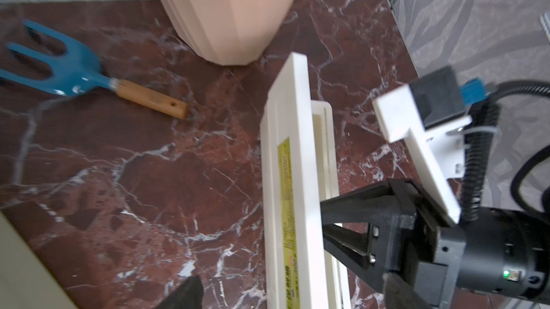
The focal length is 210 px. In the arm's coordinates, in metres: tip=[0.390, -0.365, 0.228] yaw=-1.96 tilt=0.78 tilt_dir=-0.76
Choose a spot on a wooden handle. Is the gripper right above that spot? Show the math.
Wooden handle: pixel (130, 90)
Spot straight below the gripper: (240, 245)
Offset right in the image ≈ -0.149 m
Offset up in the image ≈ 0.180 m
Image right, in the arm's axes = (cos(yaw), sin(yaw)) = (cos(-1.96), sin(-1.96)) = (-0.379, -0.925)
Image up, in the arm's axes = (-sin(yaw), cos(yaw)) = (0.925, -0.379)
Move = offset right × image right + offset up × image up = -0.149 × (-0.379, -0.925) + 0.180 × (0.925, -0.379) = (0.223, 0.070) m
New position = tip + move = (0.390, -0.365) + (0.223, 0.070) = (0.613, -0.295) m
Distance to move = √(0.223² + 0.070²) = 0.234 m
Lined up (within 0.02 m)? 0.234 ≥ 0.02, so no
